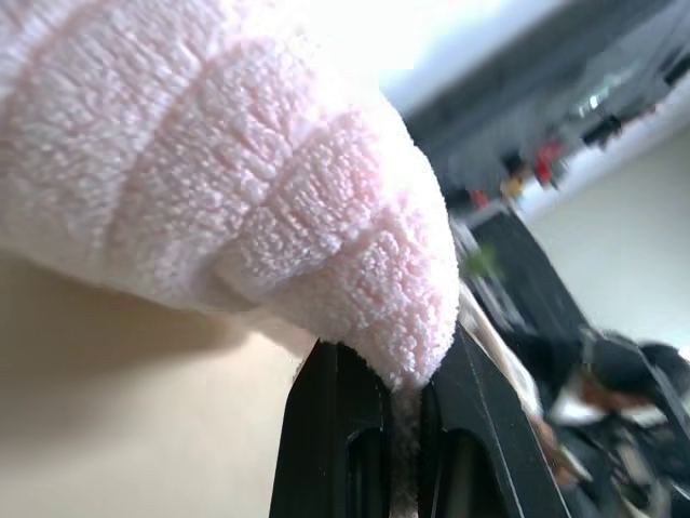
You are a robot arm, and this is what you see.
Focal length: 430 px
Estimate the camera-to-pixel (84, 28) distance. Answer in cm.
5.3 cm.
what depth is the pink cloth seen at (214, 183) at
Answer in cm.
5.5 cm.
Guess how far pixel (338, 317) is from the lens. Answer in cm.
6.3 cm.
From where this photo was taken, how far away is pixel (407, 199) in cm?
6.1 cm.
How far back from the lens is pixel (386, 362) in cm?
6.4 cm.
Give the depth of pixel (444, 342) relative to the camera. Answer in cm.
6.6 cm.
